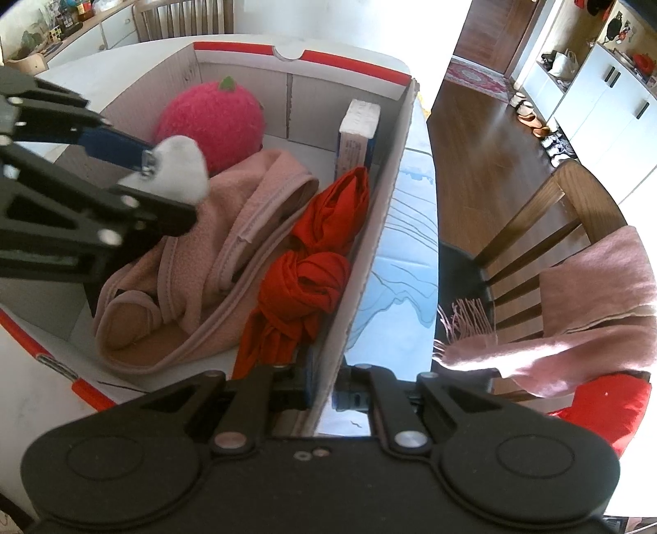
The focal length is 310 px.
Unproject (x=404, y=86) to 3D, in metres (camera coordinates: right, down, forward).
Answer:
(0.065, -0.158, 0.207)

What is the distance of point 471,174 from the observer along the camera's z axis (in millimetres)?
1434

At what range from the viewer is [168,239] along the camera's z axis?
17.4cm

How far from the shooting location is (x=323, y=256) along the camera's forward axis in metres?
0.186

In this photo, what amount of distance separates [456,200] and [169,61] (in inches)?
54.56

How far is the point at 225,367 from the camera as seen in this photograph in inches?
7.72

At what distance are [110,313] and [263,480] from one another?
16.2 cm

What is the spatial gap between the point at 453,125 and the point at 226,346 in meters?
1.942

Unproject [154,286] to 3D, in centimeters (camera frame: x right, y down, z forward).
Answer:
(-10.5, 0.4, 16.9)

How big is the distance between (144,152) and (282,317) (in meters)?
0.126

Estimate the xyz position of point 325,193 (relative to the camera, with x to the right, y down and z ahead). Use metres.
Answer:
(0.001, -0.059, 0.203)

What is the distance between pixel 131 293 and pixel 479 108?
7.851 ft

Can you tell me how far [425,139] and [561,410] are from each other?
48.6 cm

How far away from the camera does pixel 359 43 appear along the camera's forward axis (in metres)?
0.949

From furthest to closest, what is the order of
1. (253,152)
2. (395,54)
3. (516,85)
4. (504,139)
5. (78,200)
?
(516,85)
(504,139)
(395,54)
(253,152)
(78,200)

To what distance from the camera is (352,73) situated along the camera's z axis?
0.693 ft

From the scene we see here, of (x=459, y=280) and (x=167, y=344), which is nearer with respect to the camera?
(x=167, y=344)

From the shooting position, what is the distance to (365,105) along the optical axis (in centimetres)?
22.0

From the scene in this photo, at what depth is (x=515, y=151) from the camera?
1.610 metres

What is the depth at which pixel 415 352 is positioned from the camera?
0.223 m

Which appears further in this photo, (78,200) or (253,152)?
(253,152)

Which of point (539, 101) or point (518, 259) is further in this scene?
point (539, 101)

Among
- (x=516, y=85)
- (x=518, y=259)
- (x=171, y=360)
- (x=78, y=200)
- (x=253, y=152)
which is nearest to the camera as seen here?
(x=78, y=200)
